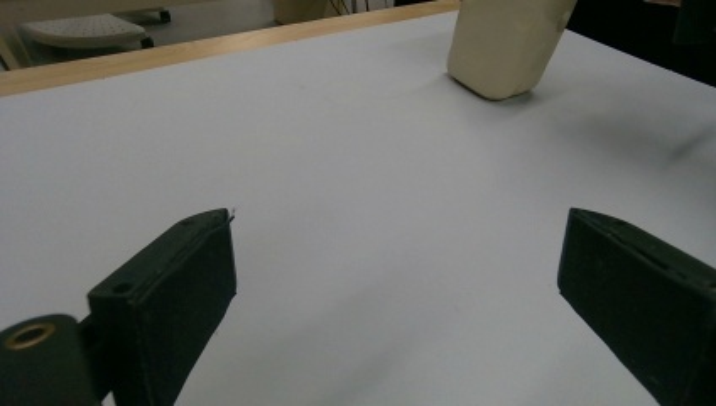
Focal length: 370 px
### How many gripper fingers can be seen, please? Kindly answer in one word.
Two

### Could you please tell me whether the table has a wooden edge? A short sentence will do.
Yes, a light wooden edge runs along the far side of the table.

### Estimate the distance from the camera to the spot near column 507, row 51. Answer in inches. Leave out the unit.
12.8

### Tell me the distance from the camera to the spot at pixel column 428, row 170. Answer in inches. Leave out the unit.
11.1

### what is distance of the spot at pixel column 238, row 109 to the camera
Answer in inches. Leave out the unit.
12.5

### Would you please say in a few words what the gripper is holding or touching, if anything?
Nothing; the gripper is empty.

